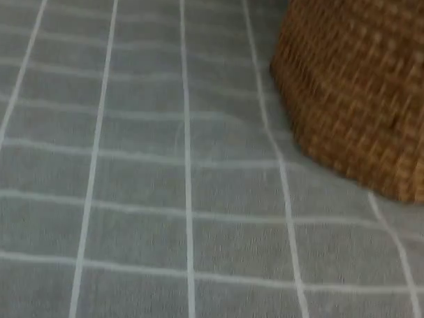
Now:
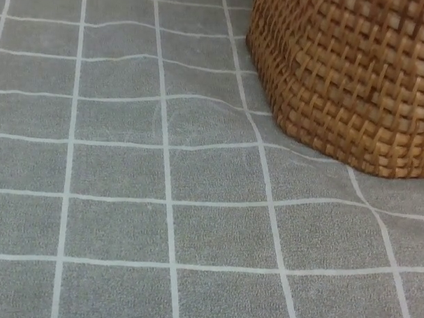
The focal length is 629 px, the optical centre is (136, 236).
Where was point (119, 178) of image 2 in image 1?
[140, 189]
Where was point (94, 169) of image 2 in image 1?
[117, 179]
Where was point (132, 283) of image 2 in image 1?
[150, 289]
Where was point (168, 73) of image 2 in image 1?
[193, 94]
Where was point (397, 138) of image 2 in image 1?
[418, 165]
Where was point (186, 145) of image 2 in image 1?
[208, 161]
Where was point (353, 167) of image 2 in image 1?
[373, 190]
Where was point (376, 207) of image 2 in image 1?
[395, 229]
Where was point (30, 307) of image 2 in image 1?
[48, 306]
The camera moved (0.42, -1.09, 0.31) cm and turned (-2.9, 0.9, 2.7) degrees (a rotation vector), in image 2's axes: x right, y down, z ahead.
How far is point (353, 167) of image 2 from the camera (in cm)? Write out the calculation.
Same point in image 1: (373, 190)
Lens distortion: small
Without the rotation = (373, 190) rotated by (2.9, -0.9, -2.7) degrees = (360, 147)
Parallax in y = 147 - 167 = -20 px
Pixels from centre = 147 - 236 = -89 px
Depth = (focal length * move down - pixels from centre * move ahead) / parallax = (629 * (-1.09) - (-89) * 0.31) / (-20) = (-685.61 - (-27.59)) / (-20) = -658.02 / (-20) = 32.9 cm
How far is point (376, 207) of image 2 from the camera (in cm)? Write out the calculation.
Same point in image 1: (395, 229)
Lens distortion: small
Without the rotation = (395, 229) rotated by (2.9, -0.9, -2.7) degrees = (383, 185)
Parallax in y = 185 - 207 = -22 px
Pixels from centre = 185 - 236 = -51 px
Depth = (focal length * move down - pixels from centre * move ahead) / parallax = (629 * (-1.09) - (-51) * 0.31) / (-22) = (-685.61 - (-15.81)) / (-22) = -669.8 / (-22) = 30.4 cm
